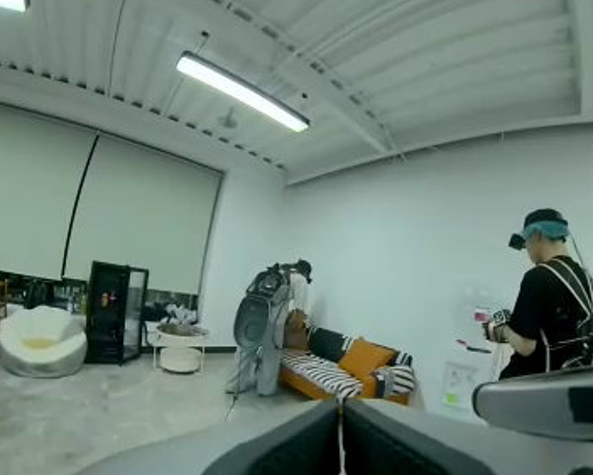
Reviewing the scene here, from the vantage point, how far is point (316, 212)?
3.55 m

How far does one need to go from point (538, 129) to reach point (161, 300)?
14.663 ft

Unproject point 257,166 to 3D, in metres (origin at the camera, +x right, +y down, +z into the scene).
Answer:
(-0.594, -1.077, 3.922)

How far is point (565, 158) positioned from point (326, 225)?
2.63 metres

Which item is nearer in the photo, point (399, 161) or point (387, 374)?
point (387, 374)

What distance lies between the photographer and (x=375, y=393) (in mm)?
1516

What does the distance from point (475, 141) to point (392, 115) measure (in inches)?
32.85

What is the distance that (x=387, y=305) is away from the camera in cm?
230.5

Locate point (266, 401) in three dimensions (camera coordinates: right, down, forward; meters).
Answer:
(-0.323, 1.481, 2.051)

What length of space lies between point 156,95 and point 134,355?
9.466ft

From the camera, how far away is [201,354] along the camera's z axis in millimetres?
2631

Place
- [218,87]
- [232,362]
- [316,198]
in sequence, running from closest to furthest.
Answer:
[218,87] < [232,362] < [316,198]

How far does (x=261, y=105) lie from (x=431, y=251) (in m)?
1.92

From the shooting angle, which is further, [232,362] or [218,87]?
[232,362]

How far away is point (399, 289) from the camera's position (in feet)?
7.39

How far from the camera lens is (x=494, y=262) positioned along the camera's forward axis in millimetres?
1649

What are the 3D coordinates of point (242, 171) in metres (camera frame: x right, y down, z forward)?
(-0.795, -0.969, 3.793)

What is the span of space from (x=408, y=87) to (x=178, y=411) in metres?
3.24

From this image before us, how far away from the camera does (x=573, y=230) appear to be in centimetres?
122.8

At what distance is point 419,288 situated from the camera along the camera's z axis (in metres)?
2.09

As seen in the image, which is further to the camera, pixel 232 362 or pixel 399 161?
pixel 232 362

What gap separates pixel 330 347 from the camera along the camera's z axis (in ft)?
8.51

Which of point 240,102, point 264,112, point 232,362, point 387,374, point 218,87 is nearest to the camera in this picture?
point 387,374
